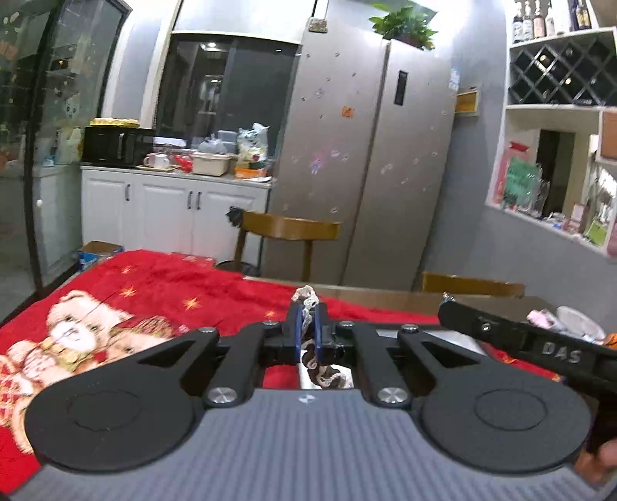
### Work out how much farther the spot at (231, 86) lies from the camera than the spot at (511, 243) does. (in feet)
About 2.9 feet.

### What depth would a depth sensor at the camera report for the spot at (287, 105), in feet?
About 4.5 feet.

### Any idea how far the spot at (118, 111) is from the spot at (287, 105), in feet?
About 5.0 feet.

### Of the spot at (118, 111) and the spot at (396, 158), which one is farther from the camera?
The spot at (118, 111).

